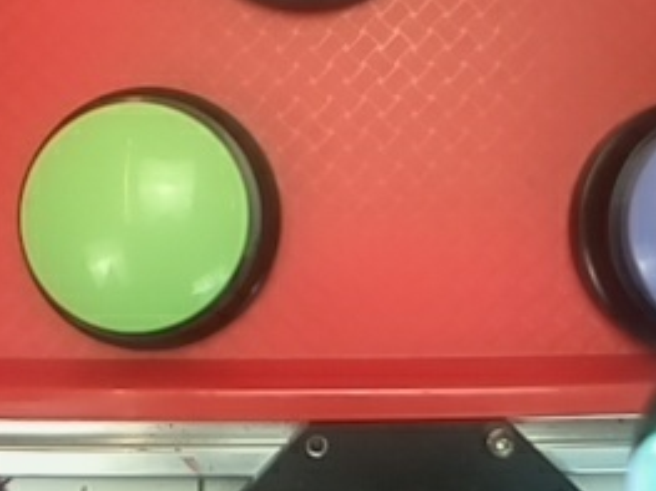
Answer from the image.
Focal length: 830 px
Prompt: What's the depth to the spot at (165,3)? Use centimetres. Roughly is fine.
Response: I'd say 28cm.

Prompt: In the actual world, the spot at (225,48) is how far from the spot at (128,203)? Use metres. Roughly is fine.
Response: That's roughly 0.07m.

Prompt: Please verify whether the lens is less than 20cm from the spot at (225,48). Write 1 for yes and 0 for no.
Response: 0

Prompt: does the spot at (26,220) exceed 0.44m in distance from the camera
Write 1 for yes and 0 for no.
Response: 0

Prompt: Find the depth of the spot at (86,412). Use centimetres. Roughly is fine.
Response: The depth is 27cm.

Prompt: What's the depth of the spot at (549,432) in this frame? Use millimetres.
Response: Approximately 282mm.

